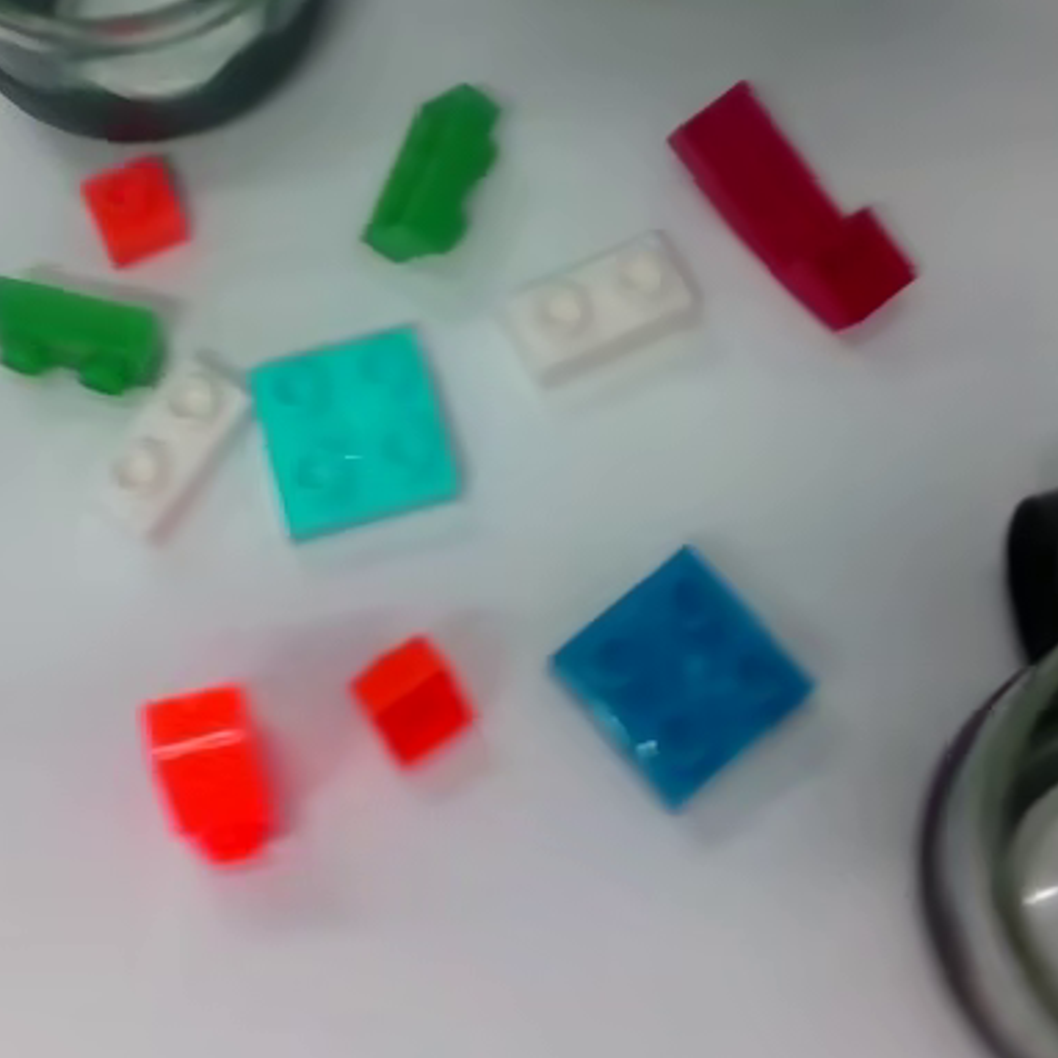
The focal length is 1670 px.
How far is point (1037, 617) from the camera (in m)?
0.28
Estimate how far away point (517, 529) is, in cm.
29.8
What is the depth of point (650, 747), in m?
0.27
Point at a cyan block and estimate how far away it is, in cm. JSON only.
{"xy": [352, 432], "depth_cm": 29.9}
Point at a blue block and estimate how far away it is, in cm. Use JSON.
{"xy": [680, 669], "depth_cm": 27.8}
